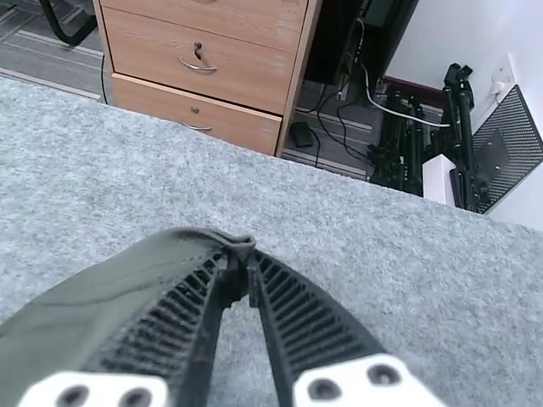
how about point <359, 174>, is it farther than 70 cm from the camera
yep

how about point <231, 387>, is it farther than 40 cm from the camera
nope

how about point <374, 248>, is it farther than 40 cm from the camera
nope

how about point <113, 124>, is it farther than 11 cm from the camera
yep

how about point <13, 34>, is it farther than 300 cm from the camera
nope

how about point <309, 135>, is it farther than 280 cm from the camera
nope

